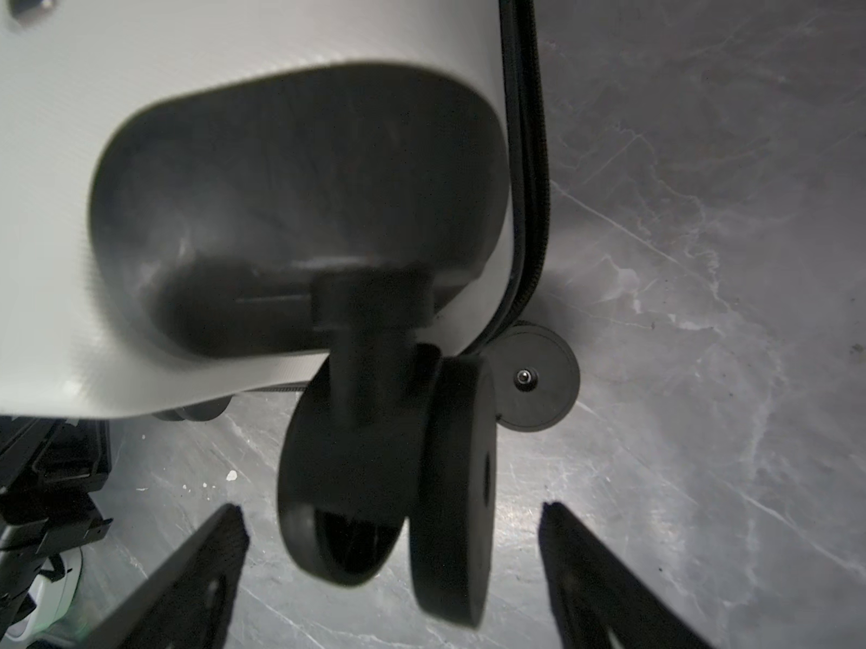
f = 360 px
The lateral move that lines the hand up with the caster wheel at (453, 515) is 0.5in right.
